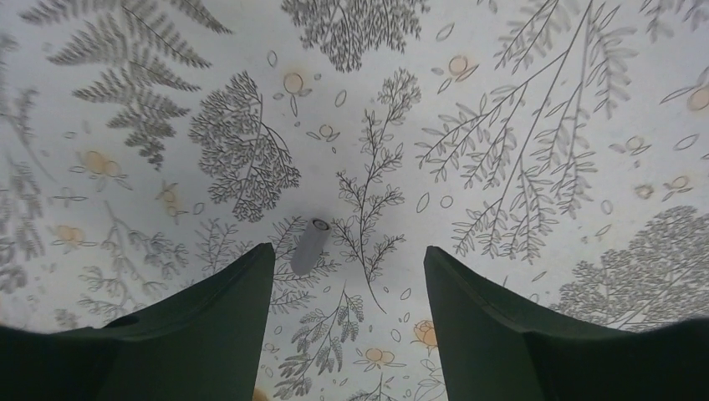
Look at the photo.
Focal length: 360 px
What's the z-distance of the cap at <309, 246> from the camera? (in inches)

Depth: 7.4 in.

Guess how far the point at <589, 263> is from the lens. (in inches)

Somewhere near 7.0 in.

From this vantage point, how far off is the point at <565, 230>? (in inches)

It's about 6.8 in away.

